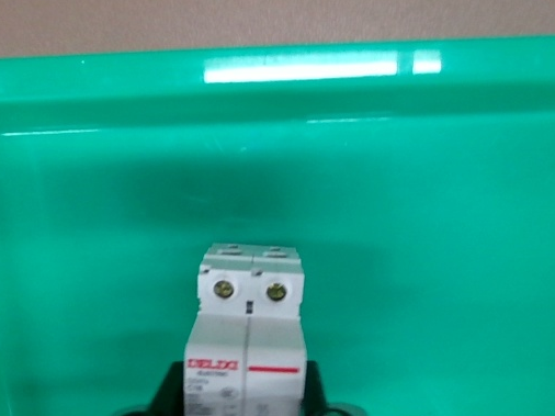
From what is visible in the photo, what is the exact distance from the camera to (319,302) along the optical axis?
0.18 metres

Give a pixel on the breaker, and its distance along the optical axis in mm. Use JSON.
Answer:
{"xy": [246, 359], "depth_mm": 125}

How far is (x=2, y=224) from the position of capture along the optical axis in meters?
0.17

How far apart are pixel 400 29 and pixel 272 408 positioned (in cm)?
14.4

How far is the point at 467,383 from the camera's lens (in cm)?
19.2

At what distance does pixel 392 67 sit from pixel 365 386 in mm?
137

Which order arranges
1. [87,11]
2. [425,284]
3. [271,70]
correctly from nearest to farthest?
[271,70], [87,11], [425,284]

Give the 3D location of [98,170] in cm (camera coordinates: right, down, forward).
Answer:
(-7.3, -1.5, 17.1)

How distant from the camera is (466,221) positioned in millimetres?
178

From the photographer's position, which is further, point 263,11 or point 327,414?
point 263,11

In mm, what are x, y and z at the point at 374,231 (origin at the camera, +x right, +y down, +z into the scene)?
(41, 10, 178)

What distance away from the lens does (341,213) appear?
0.18 meters

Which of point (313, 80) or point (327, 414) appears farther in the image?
point (313, 80)

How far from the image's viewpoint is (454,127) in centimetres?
17.1

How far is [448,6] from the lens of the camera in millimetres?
164

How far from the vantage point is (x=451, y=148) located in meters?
0.17

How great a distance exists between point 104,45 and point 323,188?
101 millimetres

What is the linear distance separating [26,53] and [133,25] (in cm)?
4.3
